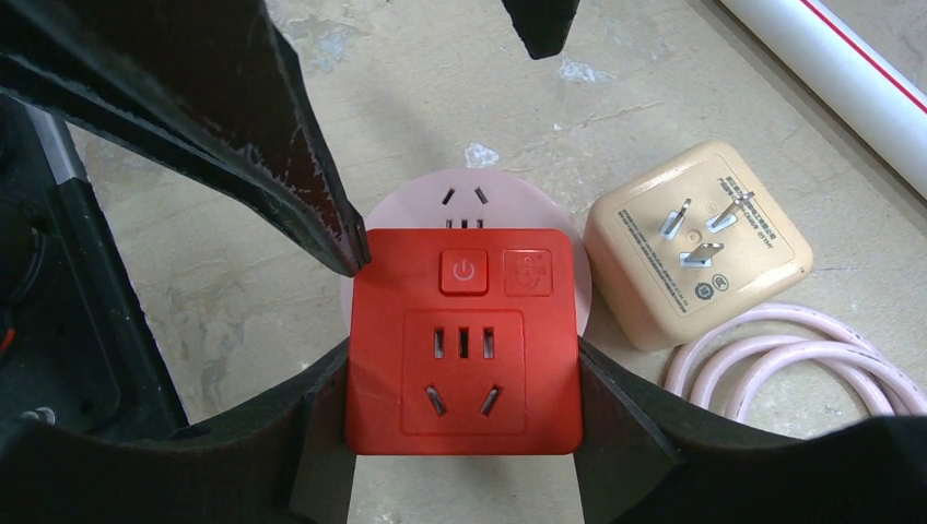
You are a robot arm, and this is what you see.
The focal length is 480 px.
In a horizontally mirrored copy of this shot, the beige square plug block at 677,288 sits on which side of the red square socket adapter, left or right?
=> left
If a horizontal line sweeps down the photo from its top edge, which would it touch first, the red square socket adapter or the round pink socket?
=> the round pink socket
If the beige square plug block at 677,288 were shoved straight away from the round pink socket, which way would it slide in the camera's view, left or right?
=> right
